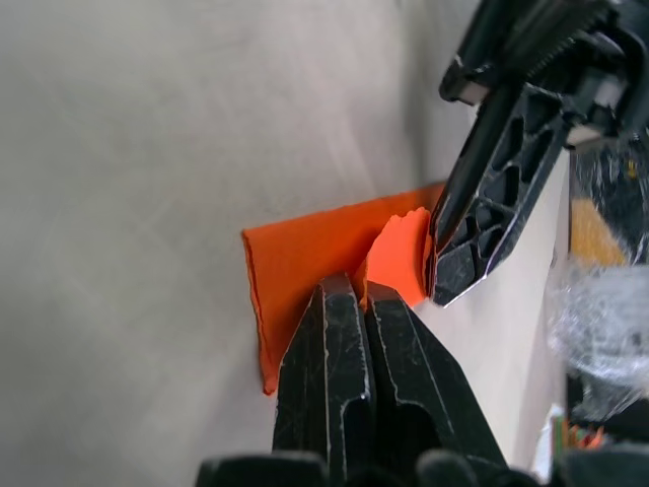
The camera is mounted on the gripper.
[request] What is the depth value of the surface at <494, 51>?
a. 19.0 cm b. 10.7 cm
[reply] b
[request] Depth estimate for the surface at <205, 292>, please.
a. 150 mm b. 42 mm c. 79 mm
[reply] c
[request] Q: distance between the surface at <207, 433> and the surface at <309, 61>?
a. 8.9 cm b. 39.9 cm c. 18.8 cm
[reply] a
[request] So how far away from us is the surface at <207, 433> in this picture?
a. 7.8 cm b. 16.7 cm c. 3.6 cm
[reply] a
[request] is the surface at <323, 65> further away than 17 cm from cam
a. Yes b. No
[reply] b
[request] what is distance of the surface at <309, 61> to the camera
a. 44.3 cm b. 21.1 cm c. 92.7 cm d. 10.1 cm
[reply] d
